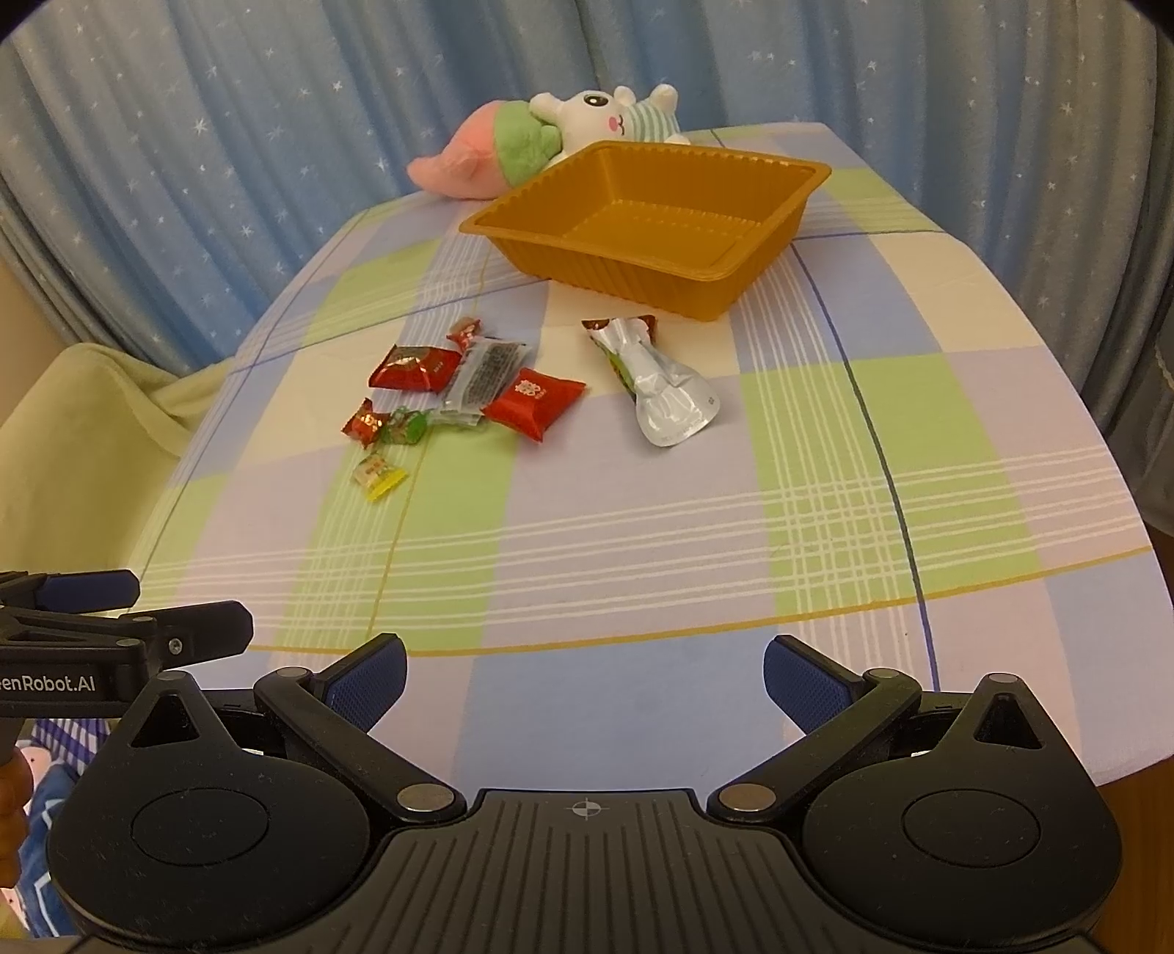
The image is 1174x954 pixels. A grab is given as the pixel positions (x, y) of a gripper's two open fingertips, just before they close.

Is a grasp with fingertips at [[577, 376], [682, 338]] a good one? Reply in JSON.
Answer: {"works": false, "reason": "blocked"}

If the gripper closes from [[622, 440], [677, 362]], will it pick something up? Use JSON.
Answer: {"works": true}

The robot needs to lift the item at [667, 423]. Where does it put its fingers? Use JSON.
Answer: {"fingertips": [[613, 428], [724, 382]]}

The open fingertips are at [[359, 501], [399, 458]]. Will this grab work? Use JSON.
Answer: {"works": true}

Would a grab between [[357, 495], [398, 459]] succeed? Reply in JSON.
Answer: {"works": true}

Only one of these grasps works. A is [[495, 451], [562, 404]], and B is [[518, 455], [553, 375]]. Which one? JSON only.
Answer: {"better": "B", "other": "slips"}

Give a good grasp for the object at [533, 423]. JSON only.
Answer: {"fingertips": [[514, 448], [564, 373]]}

